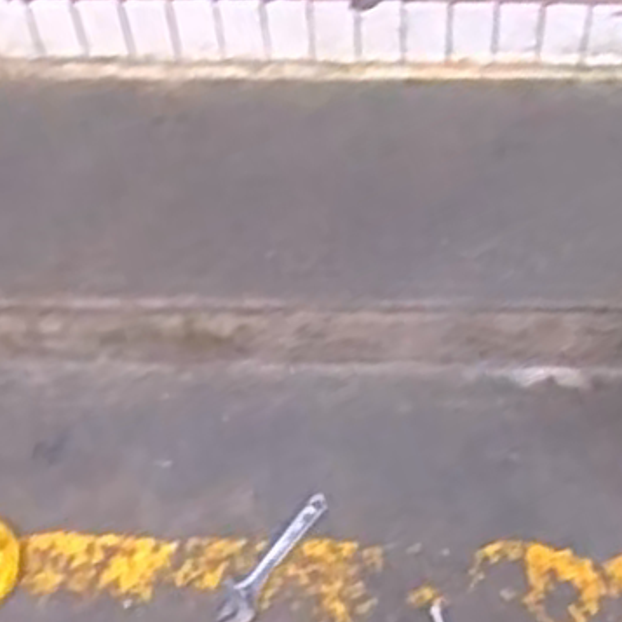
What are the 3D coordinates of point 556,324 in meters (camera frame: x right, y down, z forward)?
(0.298, 0.016, 1.466)

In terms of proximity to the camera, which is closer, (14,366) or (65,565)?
(65,565)

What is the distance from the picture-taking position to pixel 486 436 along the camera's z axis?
1479 millimetres

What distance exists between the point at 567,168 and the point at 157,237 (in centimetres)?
51.0

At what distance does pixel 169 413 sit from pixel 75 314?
0.533 feet

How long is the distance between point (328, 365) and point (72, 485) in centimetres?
34.0

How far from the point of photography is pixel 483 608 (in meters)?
1.34

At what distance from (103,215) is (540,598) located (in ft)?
2.24

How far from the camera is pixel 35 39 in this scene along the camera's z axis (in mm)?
1623

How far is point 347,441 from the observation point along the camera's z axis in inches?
57.95

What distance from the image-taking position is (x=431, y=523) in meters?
1.41

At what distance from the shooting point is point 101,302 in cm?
145.1

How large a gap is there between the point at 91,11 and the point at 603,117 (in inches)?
26.06

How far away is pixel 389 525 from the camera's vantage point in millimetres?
1406

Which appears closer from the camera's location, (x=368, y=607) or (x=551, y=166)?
(x=368, y=607)

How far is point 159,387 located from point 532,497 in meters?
0.48

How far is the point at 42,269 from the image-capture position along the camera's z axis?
4.749 feet

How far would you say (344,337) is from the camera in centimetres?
148.3

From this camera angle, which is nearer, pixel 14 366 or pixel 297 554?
pixel 297 554

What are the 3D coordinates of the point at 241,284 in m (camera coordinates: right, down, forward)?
(-0.081, -0.030, 1.449)

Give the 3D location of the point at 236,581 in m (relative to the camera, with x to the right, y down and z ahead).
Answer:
(-0.085, 0.306, 1.373)
